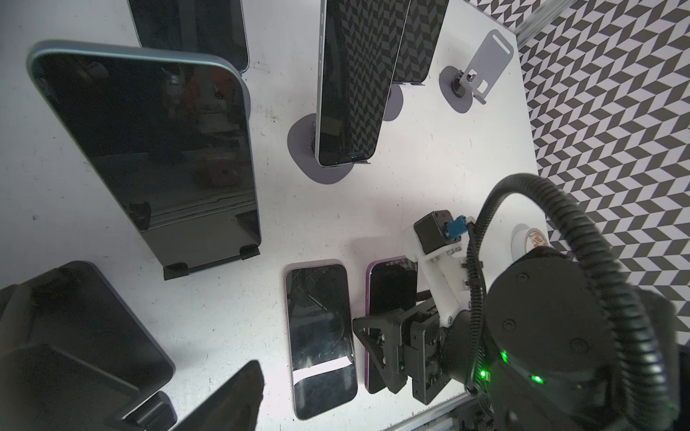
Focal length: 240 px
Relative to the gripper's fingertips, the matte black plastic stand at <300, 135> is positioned 8.4 cm to the left, 5.7 cm up and 26.0 cm forward.
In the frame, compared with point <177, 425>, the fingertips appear higher.
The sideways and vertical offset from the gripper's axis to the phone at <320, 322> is 5.6 cm to the left and 11.5 cm down.
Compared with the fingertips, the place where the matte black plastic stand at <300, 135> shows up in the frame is higher.
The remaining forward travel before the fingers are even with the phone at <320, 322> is 14.0 cm.
